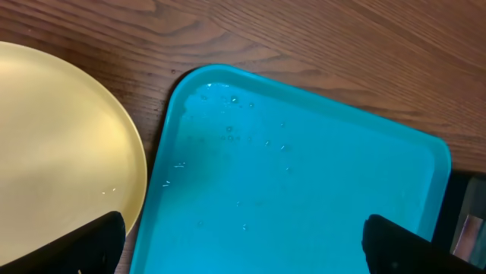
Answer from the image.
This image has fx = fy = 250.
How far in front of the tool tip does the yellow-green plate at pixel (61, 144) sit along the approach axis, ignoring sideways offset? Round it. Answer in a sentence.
For the fingertips to be even with the yellow-green plate at pixel (61, 144), the arm must advance 0.10 m.

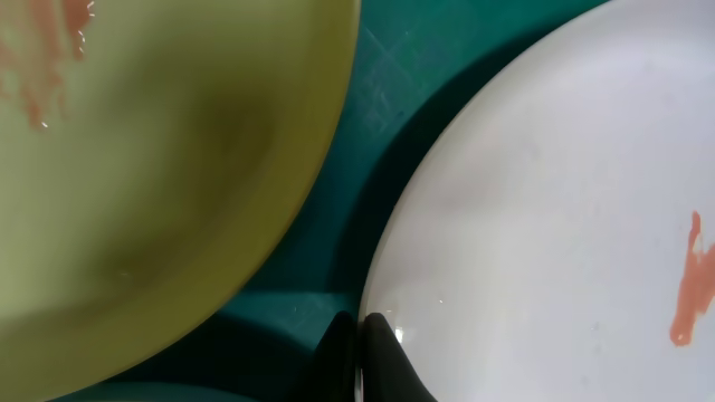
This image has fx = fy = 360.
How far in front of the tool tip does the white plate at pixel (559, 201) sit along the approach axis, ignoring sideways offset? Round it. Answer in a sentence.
For the fingertips to be even with the white plate at pixel (559, 201), the arm must advance 0.03 m.

